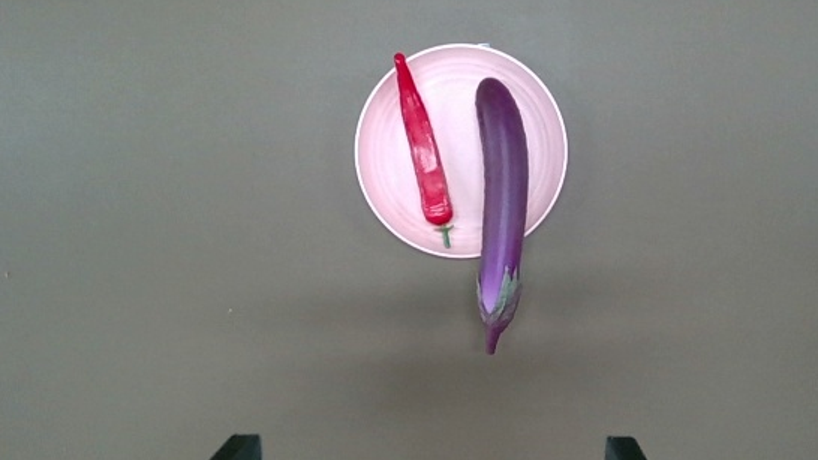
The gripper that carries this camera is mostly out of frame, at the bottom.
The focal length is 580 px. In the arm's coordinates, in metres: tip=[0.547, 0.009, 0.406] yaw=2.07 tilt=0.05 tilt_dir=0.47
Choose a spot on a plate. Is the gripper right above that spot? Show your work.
Plate: pixel (448, 72)
Where the gripper would land: (462, 235)
Gap right in the image: about -0.010 m
Gap up in the image: about 0.156 m
Image right, in the arm's axes = (cos(yaw), sin(yaw)) = (cos(2.07), sin(2.07)) = (-0.479, 0.878)
Image up, in the arm's axes = (-sin(yaw), cos(yaw)) = (-0.878, -0.479)
Move = gap right * image right + gap up * image up = -0.010 * (-0.479, 0.878) + 0.156 * (-0.878, -0.479) = (-0.132, -0.084) m
New position = tip + move = (0.547, 0.009) + (-0.132, -0.084) = (0.415, -0.075) m
Distance to move = sqrt((-0.132)^2 + (-0.084)^2) = 0.156 m
Lined up (within 0.02 m)? 0.156 >= 0.02, so no
